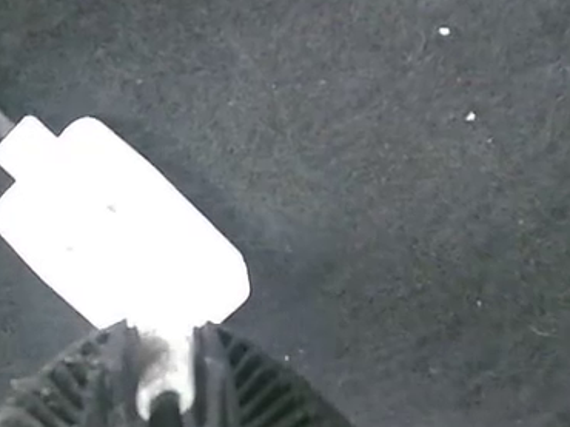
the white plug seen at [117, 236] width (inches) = 1.3
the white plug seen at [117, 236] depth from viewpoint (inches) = 5.4
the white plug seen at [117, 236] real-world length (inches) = 2.1
